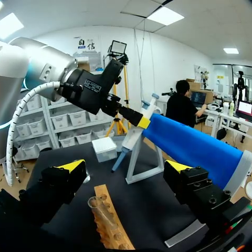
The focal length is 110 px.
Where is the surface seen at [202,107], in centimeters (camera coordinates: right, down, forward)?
(115.7, -26.7, 138.8)

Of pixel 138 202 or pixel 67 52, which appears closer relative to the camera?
pixel 138 202

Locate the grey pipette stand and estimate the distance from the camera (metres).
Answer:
(141, 162), 0.495 metres

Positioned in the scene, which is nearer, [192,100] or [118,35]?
[192,100]

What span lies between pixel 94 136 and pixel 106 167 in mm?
1643

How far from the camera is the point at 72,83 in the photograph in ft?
0.531

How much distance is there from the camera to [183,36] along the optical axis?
2125 mm

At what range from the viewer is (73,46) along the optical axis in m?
1.661

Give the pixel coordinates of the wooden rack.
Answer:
(112, 231)

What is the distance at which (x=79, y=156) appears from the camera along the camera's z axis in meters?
0.566

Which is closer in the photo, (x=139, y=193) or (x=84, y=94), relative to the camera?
(x=84, y=94)

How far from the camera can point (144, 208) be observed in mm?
273

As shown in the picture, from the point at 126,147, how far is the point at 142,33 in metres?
3.057

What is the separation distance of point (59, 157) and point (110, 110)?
54.3 cm

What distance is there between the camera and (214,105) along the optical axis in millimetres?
1304

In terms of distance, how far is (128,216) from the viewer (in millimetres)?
249

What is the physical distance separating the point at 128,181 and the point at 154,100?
0.305 meters

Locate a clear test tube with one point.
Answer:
(100,210)

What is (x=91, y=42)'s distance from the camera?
1774 millimetres

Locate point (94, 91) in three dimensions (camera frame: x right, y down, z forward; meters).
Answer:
(-0.054, -0.060, 0.179)
